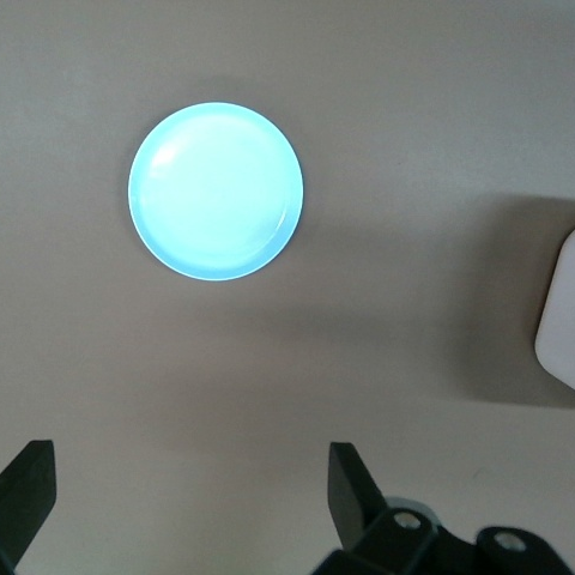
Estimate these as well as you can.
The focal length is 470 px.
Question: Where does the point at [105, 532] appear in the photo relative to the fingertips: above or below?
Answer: below

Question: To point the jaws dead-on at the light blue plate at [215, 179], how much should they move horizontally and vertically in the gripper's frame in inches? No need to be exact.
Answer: right by 0; up by 6

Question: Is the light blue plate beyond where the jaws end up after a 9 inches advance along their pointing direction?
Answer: yes

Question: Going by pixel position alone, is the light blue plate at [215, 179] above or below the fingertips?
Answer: above

